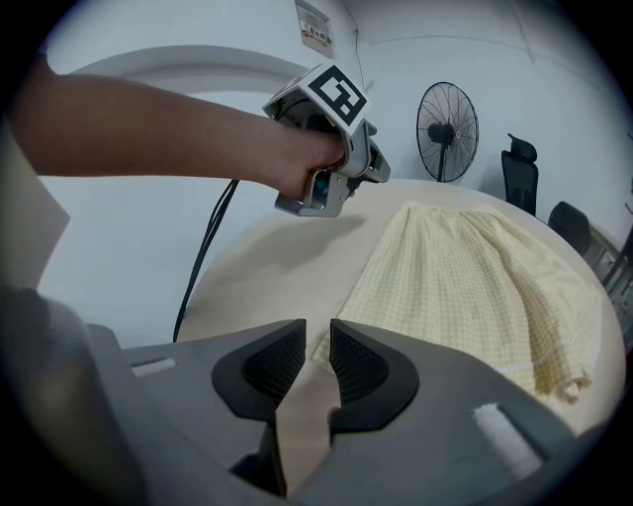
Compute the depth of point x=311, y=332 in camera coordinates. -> 153mm
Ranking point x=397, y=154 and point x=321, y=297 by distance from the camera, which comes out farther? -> Point x=397, y=154
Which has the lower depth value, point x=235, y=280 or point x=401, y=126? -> Point x=235, y=280
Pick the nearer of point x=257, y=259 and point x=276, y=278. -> Point x=276, y=278
